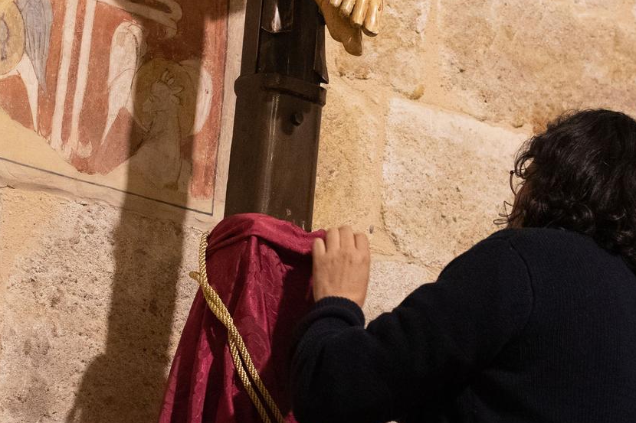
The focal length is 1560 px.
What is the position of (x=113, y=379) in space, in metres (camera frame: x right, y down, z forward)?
(-0.37, 0.31, 2.92)

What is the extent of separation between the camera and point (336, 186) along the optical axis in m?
3.38

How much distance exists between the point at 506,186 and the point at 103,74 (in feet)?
3.89

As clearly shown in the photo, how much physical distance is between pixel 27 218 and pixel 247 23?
21.6 inches

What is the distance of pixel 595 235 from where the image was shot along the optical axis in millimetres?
2046

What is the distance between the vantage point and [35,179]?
2.85 metres

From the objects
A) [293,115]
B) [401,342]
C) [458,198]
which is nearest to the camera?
[401,342]

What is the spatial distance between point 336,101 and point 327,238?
1.16 m

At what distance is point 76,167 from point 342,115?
72 centimetres

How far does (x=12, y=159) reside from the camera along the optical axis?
9.25 feet

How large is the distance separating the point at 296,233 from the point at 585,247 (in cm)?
57

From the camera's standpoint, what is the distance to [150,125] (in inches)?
119

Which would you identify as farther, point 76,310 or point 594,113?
point 76,310

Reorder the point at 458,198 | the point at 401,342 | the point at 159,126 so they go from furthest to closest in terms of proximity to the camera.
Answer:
the point at 458,198 > the point at 159,126 > the point at 401,342

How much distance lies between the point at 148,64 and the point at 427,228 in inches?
33.4

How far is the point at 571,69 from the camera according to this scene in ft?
13.0

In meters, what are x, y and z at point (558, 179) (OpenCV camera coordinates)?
(0.32, -0.04, 2.08)

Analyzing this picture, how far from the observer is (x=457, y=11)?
370cm

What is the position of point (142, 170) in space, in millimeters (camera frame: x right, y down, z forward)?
(-332, -79, 3011)

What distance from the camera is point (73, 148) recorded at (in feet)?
9.54

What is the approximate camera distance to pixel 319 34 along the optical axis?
264 cm

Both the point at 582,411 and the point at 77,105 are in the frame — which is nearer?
the point at 582,411

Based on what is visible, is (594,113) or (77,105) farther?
(77,105)
